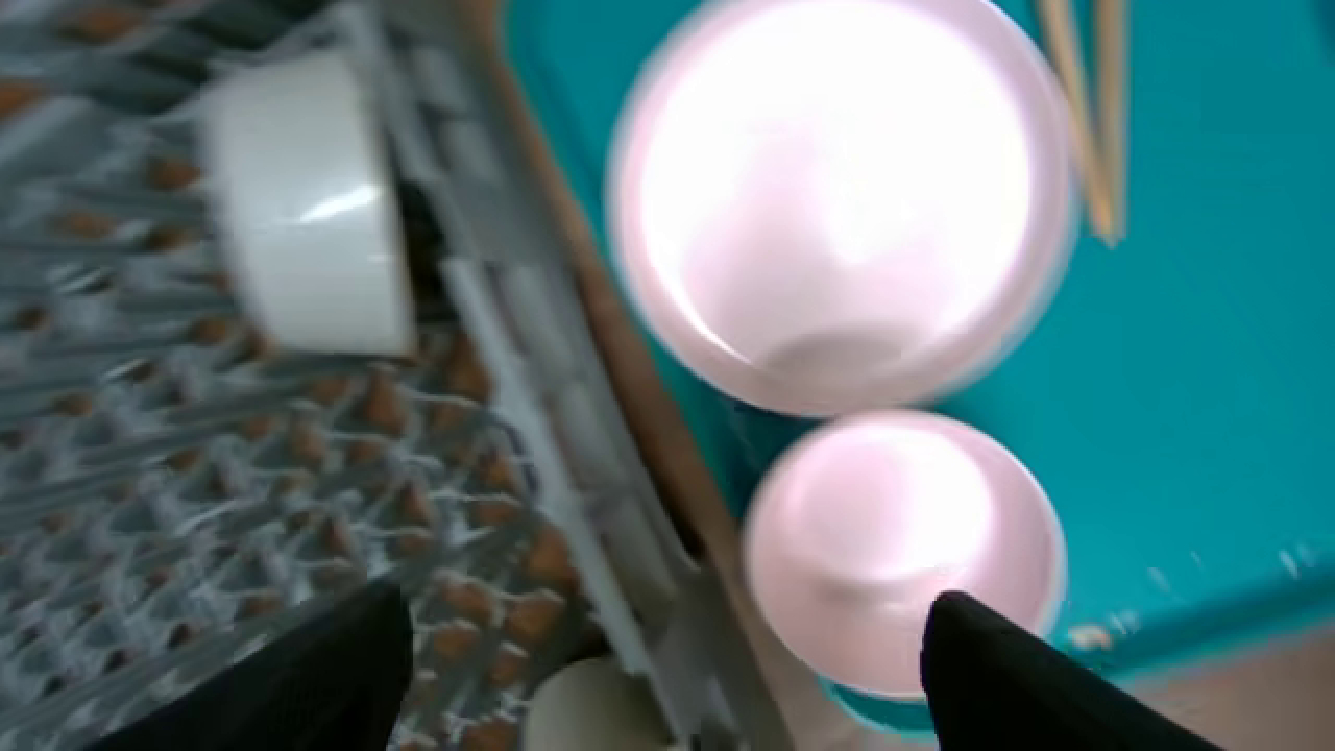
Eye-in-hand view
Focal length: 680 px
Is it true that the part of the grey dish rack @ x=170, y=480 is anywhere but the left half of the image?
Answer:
no
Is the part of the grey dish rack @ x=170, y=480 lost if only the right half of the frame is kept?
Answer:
yes
